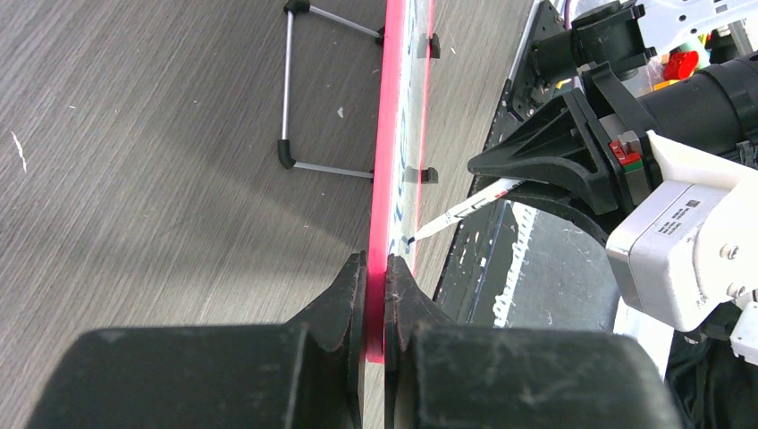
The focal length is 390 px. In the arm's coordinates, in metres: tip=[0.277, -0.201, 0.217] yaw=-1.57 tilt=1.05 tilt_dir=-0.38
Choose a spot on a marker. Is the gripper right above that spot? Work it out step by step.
Marker: pixel (503, 185)
Going straight down, the gripper lands at: (242, 252)
Gap right in the picture ≈ 0.127 m
Gap up in the picture ≈ 0.044 m
Picture right, in the arm's axes = (cos(yaw), sin(yaw)) = (cos(-1.57), sin(-1.57)) = (0.001, -1.000)
Picture up, in the arm's axes = (-sin(yaw), cos(yaw)) = (1.000, 0.001)
Move = gap right * picture right + gap up * picture up = 0.127 * (0.001, -1.000) + 0.044 * (1.000, 0.001) = (0.044, -0.127) m
Goal = tip + move = (0.277, -0.201) + (0.044, -0.127) = (0.321, -0.328) m
Distance to move = sqrt(0.044^2 + (-0.127)^2) = 0.134 m
Lined up (within 0.02 m)? 0.134 >= 0.02, so no
